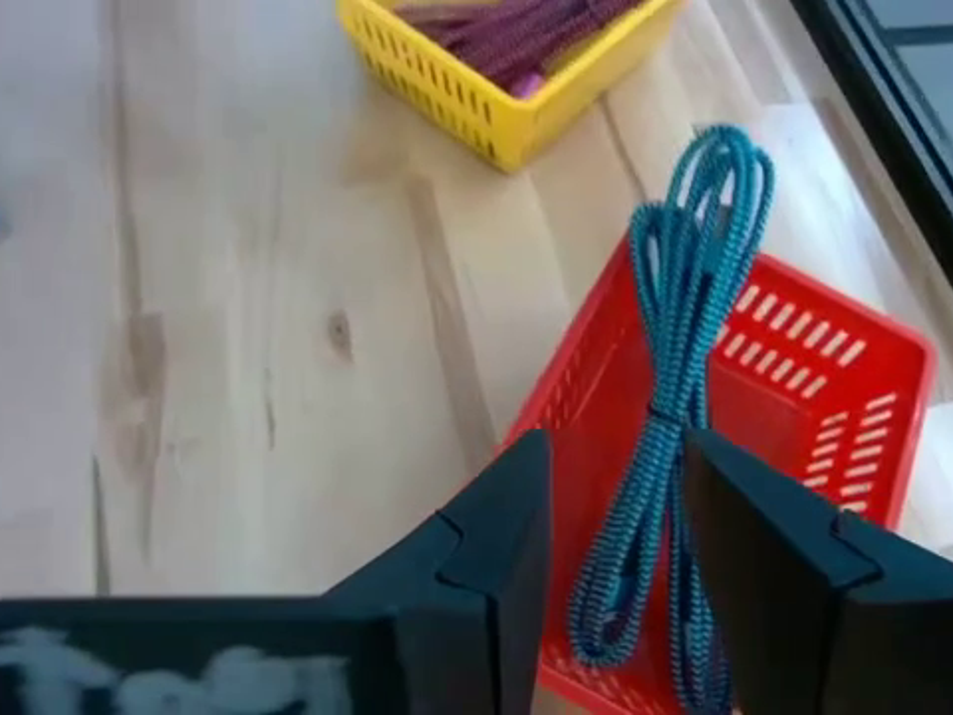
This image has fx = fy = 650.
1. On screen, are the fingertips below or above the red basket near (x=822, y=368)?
In the frame, the fingertips are below the red basket near (x=822, y=368).
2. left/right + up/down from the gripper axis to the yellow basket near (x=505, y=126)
The gripper should go 1.4 inches left and 2.0 inches up.
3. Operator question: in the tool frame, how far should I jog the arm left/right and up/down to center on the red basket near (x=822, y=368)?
To center the red basket near (x=822, y=368) on the tool axis, the gripper moves 3.3 inches right and 1.4 inches down.
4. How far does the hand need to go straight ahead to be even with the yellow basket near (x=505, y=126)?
Roughly 6.7 inches.
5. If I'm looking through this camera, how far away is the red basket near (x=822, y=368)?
Looks like 9.6 inches.
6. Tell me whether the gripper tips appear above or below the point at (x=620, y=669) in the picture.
The gripper tips appear above the point at (x=620, y=669) in the picture.
